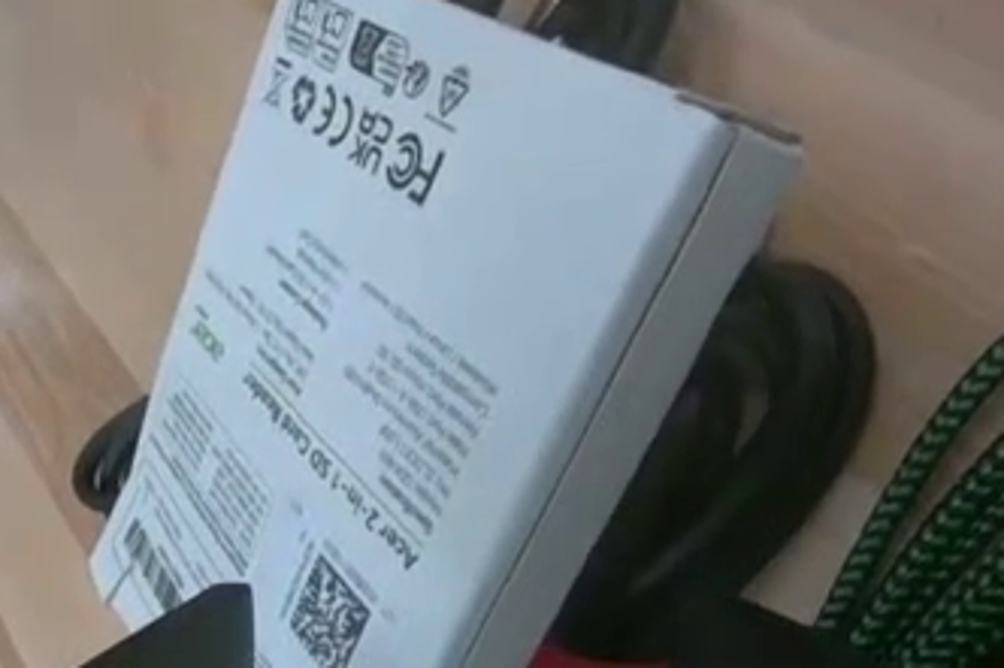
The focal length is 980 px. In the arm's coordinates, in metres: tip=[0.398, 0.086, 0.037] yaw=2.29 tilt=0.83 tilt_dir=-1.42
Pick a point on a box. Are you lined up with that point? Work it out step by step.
Box: at (430, 476)
Spot straight below the gripper: (485, 619)
Offset right in the picture ~ -0.006 m
Offset up in the picture ~ 0.016 m
Picture right, in the arm's axes = (cos(yaw), sin(yaw)) = (cos(2.29), sin(2.29)) = (-0.659, 0.752)
Picture up, in the arm's axes = (-sin(yaw), cos(yaw)) = (-0.752, -0.659)
Move = offset right * picture right + offset up * picture up = -0.006 * (-0.659, 0.752) + 0.016 * (-0.752, -0.659) = (-0.008, -0.015) m
New position = tip + move = (0.398, 0.086) + (-0.008, -0.015) = (0.390, 0.071) m
Distance to move = sqrt((-0.008)**2 + (-0.015)**2) = 0.017 m
Lined up (within 0.02 m)? 0.017 < 0.02, so yes
